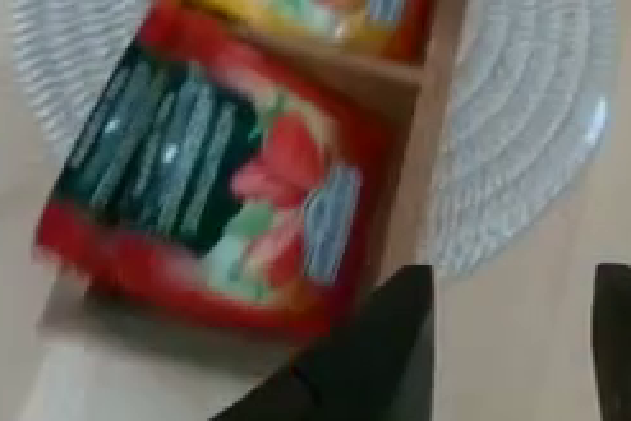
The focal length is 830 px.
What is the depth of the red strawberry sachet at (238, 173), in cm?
21.0
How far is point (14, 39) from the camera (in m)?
0.252
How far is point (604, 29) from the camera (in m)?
0.289
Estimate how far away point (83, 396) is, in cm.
22.9
